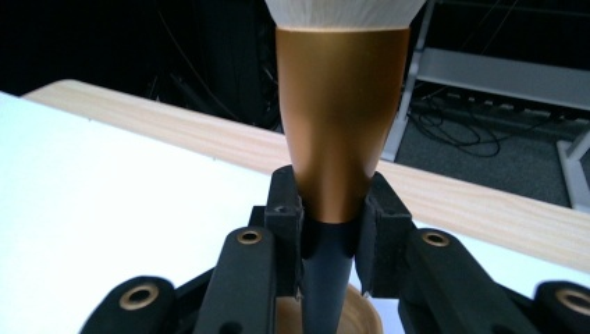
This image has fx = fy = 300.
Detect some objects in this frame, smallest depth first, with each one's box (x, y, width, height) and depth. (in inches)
- grey metal frame: [381, 0, 209, 213]; 50.3 in
- black cable: [409, 89, 142, 68]; 63.9 in

